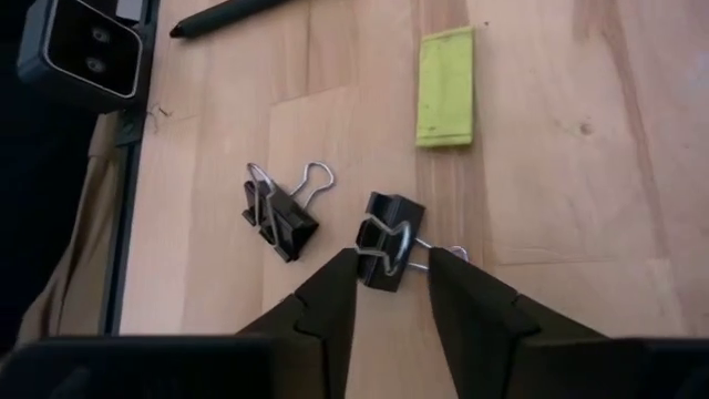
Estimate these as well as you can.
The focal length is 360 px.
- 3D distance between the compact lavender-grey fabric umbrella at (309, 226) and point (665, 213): Not in view
- black binder clip position in the image: (387, 239)
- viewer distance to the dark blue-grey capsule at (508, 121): No dark blue-grey capsule visible
